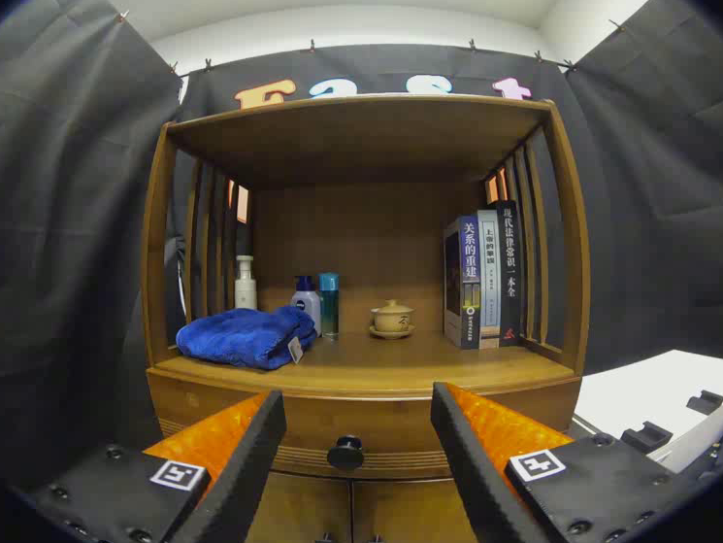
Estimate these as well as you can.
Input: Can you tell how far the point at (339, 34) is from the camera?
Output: I'd say 113.2 cm.
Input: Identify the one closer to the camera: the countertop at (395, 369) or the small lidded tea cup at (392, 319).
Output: It looks like the countertop is nearer.
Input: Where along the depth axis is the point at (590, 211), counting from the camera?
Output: Maybe 97.9 cm.
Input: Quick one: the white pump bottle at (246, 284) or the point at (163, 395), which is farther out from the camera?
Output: The white pump bottle at (246, 284) lies farther out.
